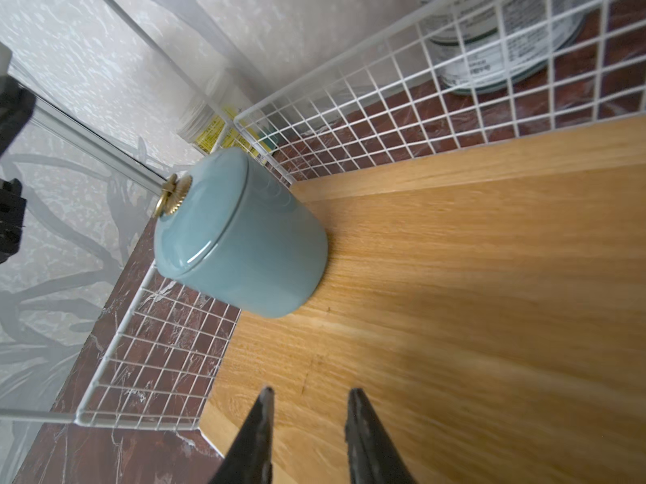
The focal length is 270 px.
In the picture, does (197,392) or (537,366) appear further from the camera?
(197,392)

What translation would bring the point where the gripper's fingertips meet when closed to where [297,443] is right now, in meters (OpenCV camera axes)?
(-0.009, 0.043, 0.041)

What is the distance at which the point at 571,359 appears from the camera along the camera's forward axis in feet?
0.31

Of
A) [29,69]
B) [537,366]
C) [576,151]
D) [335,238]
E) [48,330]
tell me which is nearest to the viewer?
[537,366]

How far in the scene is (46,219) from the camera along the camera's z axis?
17.83 inches

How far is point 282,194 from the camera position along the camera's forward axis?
147 mm

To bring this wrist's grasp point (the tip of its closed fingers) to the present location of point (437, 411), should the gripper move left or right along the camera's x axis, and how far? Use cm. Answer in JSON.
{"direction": "right", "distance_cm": 4.9}

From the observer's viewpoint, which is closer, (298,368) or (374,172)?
(298,368)

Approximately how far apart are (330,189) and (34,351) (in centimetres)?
58.8

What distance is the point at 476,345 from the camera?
111mm

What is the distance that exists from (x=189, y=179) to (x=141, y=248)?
436 mm

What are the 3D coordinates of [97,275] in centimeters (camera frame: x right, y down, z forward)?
(-43.8, 6.0, 50.5)

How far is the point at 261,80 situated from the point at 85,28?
21.5 centimetres

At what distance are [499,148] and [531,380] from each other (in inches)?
3.96

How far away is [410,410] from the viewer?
0.11 m

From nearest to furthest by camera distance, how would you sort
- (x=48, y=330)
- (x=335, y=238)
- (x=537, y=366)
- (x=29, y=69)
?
(x=537, y=366)
(x=335, y=238)
(x=29, y=69)
(x=48, y=330)

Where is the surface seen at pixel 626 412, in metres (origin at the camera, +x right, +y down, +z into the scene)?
(0.087, 0.046, 0.083)

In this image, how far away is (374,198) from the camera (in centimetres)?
17.8

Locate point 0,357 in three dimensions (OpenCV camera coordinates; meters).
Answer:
(-0.519, 0.173, 0.408)

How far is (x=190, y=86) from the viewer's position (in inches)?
13.27

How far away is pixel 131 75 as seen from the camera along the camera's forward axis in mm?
345

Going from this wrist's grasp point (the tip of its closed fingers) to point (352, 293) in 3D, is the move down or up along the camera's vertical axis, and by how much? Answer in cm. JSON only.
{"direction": "up", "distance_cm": 2.4}

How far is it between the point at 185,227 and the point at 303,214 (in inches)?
2.53

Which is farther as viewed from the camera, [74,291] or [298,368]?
[74,291]

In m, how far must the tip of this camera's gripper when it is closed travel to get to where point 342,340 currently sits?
0.05

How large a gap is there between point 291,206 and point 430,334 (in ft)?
0.30

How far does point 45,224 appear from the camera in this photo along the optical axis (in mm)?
452
